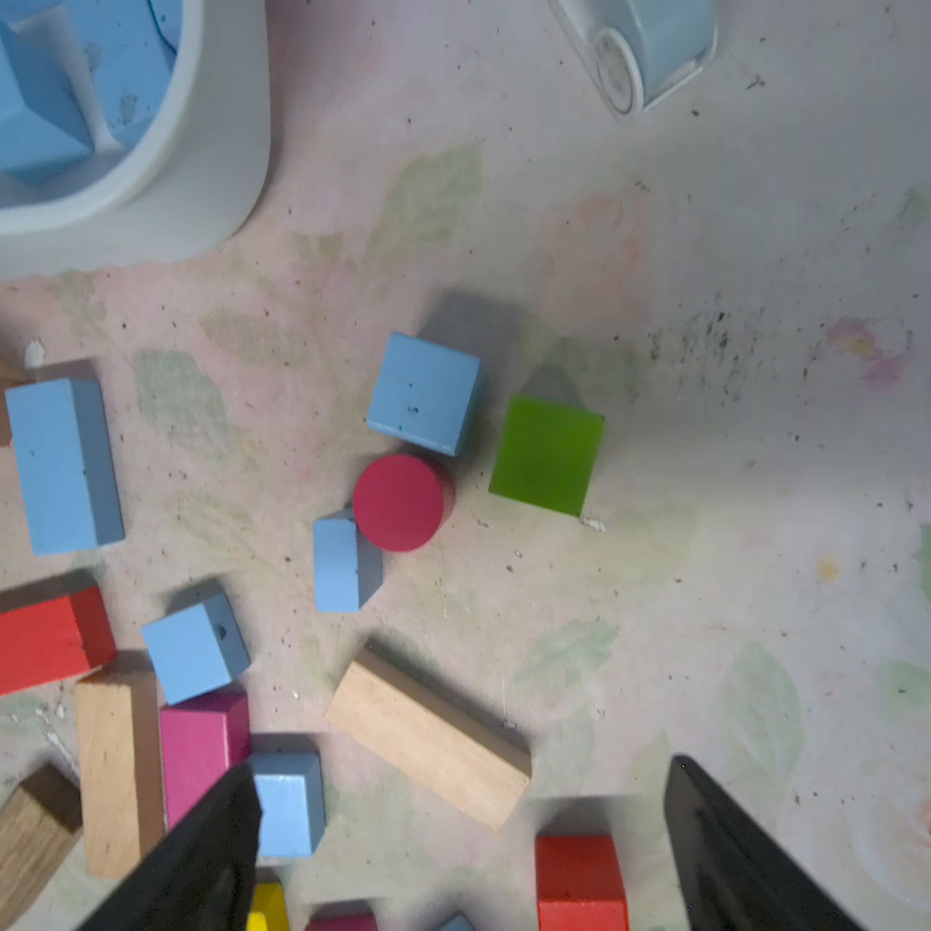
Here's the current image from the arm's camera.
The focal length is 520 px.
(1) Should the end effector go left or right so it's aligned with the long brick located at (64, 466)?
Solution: Should be left.
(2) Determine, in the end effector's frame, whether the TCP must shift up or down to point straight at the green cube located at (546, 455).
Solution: It's up in the gripper's frame.
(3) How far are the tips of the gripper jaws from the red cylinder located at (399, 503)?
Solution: 8.5 centimetres in a straight line.
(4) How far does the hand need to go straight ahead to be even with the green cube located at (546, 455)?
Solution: Roughly 8.4 centimetres ahead of the tips.
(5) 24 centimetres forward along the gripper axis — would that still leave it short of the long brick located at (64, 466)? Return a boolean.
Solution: False
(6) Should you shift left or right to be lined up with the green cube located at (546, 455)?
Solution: For the green cube located at (546, 455), it's right.
